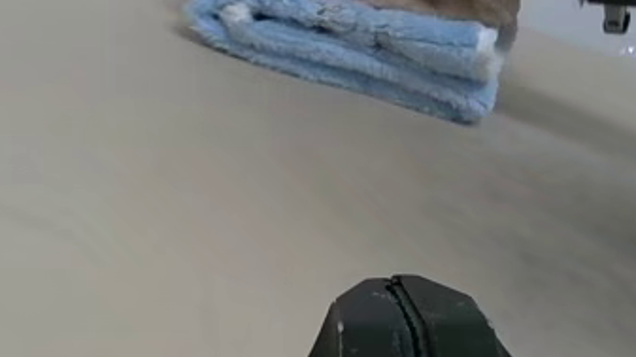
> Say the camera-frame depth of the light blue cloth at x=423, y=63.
Depth: 36.9cm.
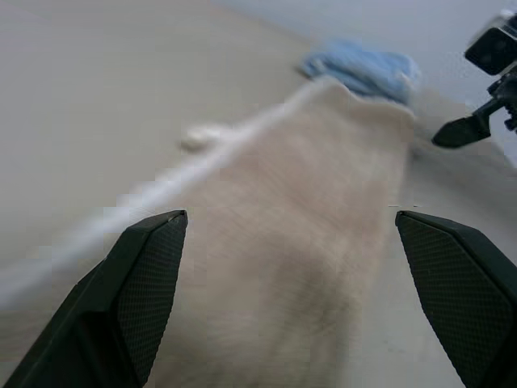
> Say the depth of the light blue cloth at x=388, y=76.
Depth: 42.4cm.
